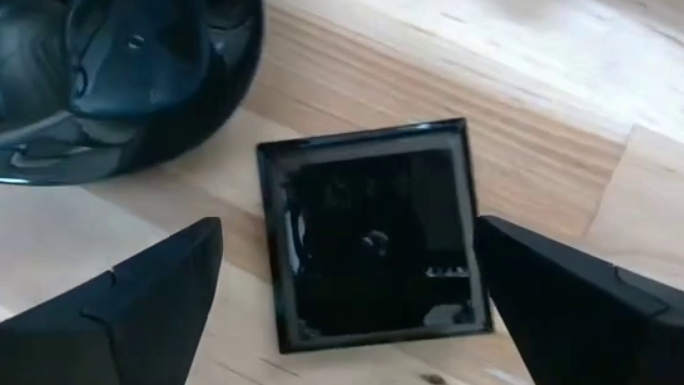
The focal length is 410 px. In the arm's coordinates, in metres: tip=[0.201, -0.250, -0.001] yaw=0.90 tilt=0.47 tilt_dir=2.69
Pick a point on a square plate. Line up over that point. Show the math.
Square plate: pixel (372, 231)
Going straight down, the gripper lands at: (356, 229)
Error right in the image ≈ 0.006 m
Error up in the image ≈ -0.001 m
Image right, in the arm's axes = (cos(yaw), sin(yaw)) = (cos(0.90), sin(0.90)) = (0.622, 0.783)
Image up, in the arm's axes = (-sin(yaw), cos(yaw)) = (-0.783, 0.622)
Move = error right × image right + error up × image up = 0.006 × (0.622, 0.783) + (-0.001) × (-0.783, 0.622) = (0.005, 0.004) m
Target = tip + move = (0.201, -0.250) + (0.005, 0.004) = (0.206, -0.246) m
Length of the move = √(0.005² + 0.004²) = 0.006 m
Already lined up (within 0.02 m)? 0.006 < 0.02, so yes
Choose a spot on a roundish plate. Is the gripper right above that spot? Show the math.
Roundish plate: pixel (98, 50)
Going straight down, the gripper lands at: (356, 229)
Error right in the image ≈ -0.060 m
Error up in the image ≈ 0.043 m
Image right, in the arm's axes = (cos(yaw), sin(yaw)) = (cos(0.90), sin(0.90)) = (0.622, 0.783)
Image up, in the arm's axes = (-sin(yaw), cos(yaw)) = (-0.783, 0.622)
Move = error right × image right + error up × image up = -0.060 × (0.622, 0.783) + 0.043 × (-0.783, 0.622) = (-0.071, -0.020) m
Target = tip + move = (0.201, -0.250) + (-0.071, -0.020) = (0.130, -0.270) m
Length of the move = √((-0.071)² + (-0.020)²) = 0.074 m
Lined up (within 0.02 m)? 0.074 ≥ 0.02, so no
